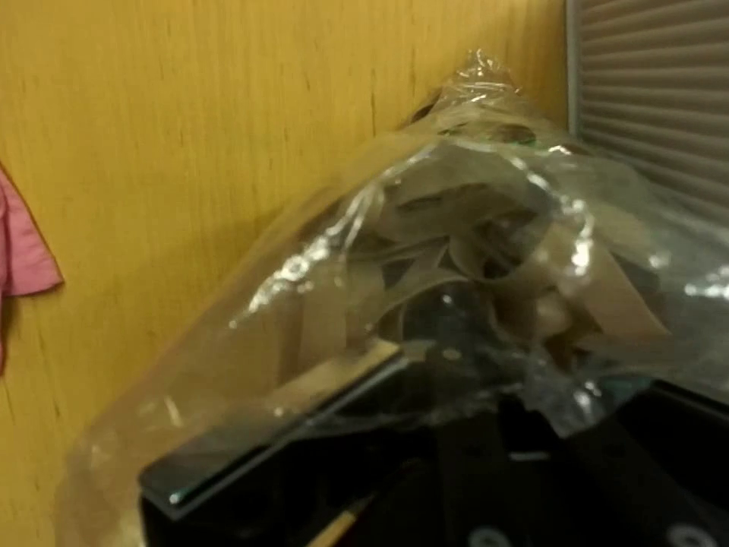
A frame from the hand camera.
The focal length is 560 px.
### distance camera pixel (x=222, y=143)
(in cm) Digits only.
29

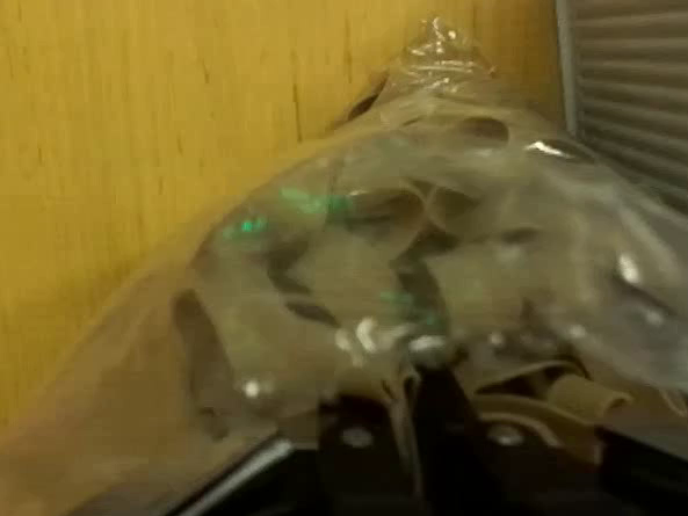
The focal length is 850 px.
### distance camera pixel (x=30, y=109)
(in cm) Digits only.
32

